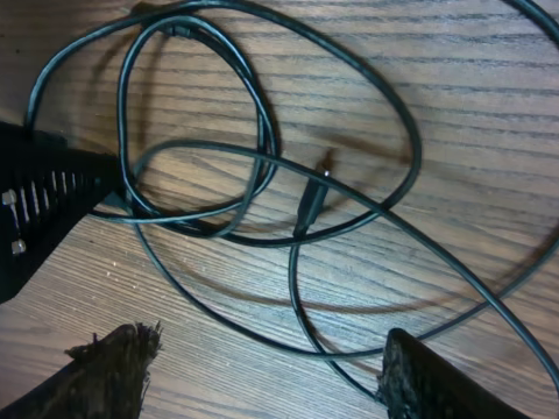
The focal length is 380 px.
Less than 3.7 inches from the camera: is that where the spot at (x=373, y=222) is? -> No
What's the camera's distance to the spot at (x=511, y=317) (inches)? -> 7.0 inches
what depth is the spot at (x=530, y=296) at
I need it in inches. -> 7.0 inches
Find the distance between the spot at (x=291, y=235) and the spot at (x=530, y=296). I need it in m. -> 0.116 metres
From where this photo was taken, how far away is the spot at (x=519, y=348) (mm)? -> 187 millimetres
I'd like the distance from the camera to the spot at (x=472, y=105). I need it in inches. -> 6.2 inches
